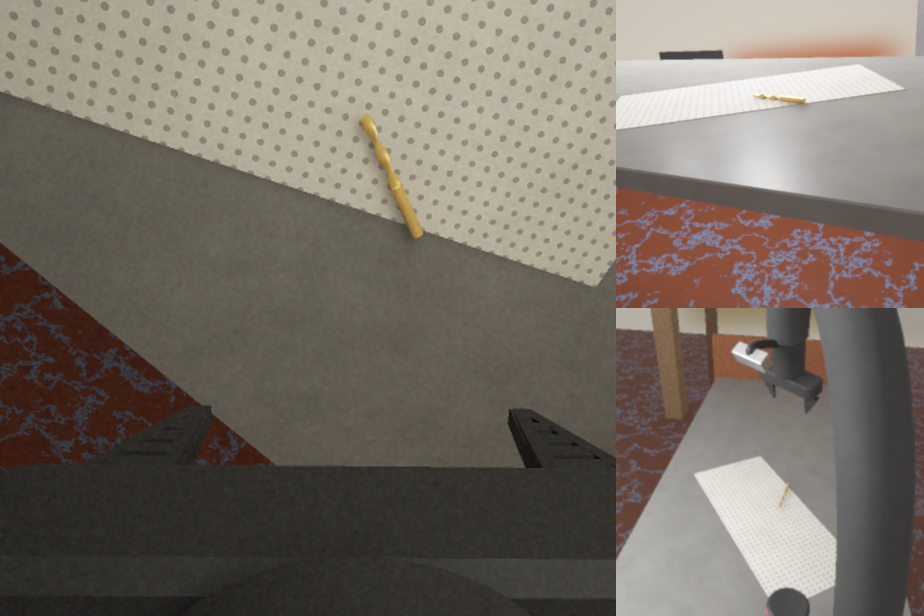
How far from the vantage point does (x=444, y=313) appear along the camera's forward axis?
0.500m

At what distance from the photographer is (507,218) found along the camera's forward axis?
44.8 cm

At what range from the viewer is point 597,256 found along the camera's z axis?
1.526 ft

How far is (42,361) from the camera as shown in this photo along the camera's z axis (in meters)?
1.675

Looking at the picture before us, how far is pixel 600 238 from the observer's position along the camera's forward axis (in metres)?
0.456

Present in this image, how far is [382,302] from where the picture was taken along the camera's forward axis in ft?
1.623

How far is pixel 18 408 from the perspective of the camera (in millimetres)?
1769

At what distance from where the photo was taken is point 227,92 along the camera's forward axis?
402mm

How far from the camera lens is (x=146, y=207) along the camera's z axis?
451mm
